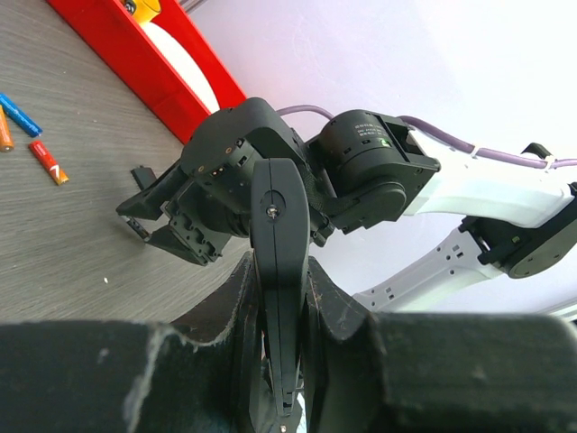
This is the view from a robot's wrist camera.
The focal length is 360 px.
camera range to pixel x=199, y=46 - 28.7 in.
deeper of pixel x=424, y=250 and pixel x=112, y=72 - Pixel x=424, y=250.
pixel x=224, y=171 depth - 8.6 in.
pixel x=281, y=181 depth value - 3.6 in.
